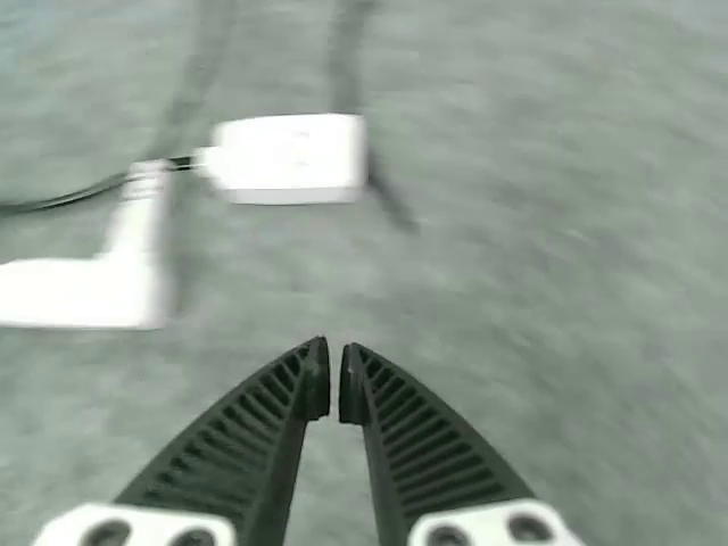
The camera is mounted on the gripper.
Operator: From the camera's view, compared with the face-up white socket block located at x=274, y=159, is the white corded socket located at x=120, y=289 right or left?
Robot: Left
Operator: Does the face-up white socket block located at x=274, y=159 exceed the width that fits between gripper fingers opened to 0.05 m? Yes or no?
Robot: No
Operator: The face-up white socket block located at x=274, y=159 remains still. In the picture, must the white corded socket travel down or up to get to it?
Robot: Up
